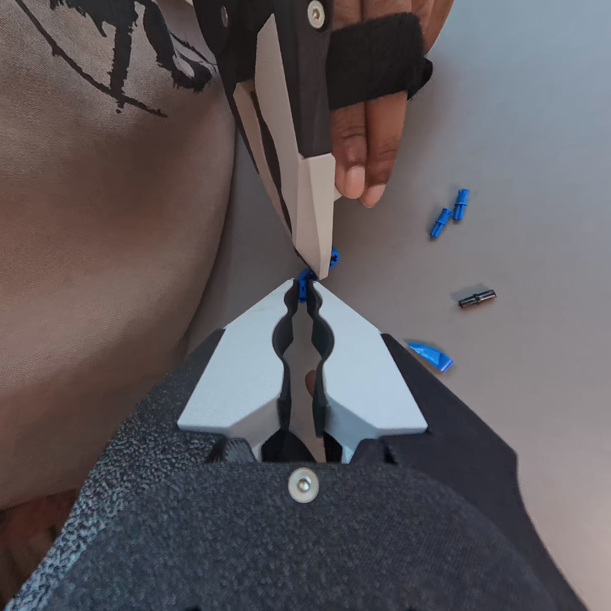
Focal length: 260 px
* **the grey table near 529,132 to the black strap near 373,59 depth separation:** 4.0cm
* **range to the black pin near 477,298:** 13.0cm
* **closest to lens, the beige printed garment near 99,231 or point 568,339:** point 568,339
